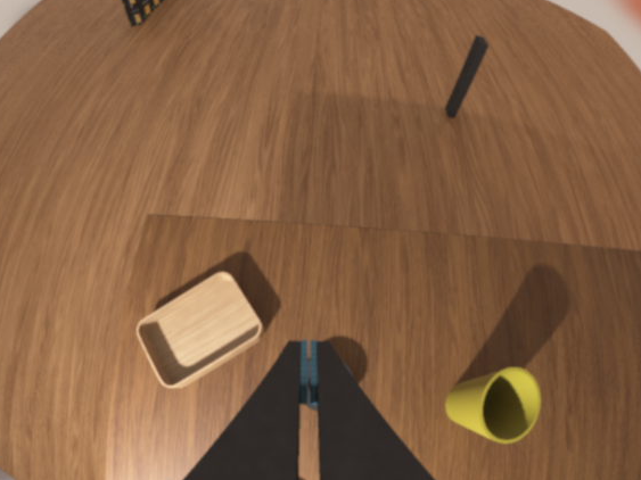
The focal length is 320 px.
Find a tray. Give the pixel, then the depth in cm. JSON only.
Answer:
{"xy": [199, 331], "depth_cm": 31.4}

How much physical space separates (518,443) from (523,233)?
3.798 ft

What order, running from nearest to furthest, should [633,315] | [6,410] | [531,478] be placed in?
[531,478] → [633,315] → [6,410]

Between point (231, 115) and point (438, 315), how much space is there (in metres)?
1.353

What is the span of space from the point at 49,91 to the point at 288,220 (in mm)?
2040

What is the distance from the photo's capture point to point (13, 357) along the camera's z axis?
84.1cm

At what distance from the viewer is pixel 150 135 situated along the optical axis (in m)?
1.322

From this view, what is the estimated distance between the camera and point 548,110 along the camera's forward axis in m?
1.603

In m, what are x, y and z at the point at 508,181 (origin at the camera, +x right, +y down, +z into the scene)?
(0.878, -0.271, 1.315)

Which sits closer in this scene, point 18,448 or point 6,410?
point 18,448

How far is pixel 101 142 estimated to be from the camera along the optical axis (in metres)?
1.303

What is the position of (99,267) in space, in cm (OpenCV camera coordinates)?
(-85.3, 11.0, 104.3)

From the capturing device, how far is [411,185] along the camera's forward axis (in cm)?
126.2

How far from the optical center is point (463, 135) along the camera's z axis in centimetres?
141.3

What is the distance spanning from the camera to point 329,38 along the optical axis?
171.3 cm

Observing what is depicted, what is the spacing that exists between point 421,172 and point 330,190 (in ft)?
1.329

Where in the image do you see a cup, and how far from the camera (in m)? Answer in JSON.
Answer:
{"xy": [500, 405], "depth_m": 0.262}

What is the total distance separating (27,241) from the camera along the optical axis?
41.74 inches
